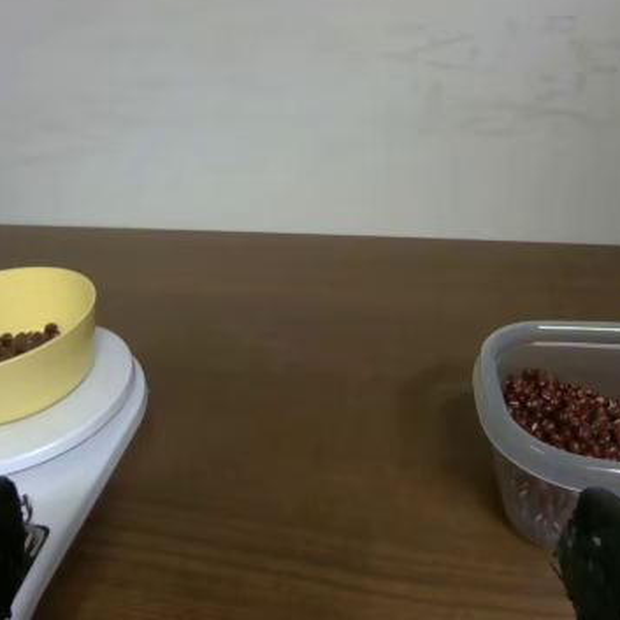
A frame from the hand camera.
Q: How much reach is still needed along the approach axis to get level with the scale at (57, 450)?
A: 17.1 cm
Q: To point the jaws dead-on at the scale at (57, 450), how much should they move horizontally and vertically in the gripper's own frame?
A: Left 13.2 cm / down 12.8 cm
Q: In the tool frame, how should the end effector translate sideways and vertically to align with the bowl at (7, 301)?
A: Left 19.8 cm / down 8.5 cm
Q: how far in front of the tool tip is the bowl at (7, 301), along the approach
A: 27.2 cm
